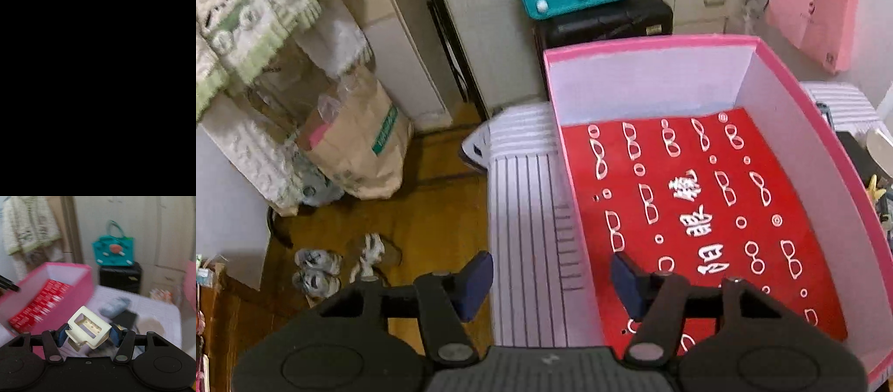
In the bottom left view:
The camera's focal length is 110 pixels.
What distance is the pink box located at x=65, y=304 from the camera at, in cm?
Approx. 25.2 cm.

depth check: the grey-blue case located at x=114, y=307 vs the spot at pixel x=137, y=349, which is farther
The grey-blue case located at x=114, y=307.

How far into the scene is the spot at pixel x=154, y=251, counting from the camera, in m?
Approx. 0.857 m.

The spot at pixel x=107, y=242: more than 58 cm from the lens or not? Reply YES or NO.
YES.

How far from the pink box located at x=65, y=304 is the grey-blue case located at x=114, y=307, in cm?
Approx. 14.5 cm.

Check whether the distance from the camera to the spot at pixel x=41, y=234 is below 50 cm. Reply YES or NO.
NO.

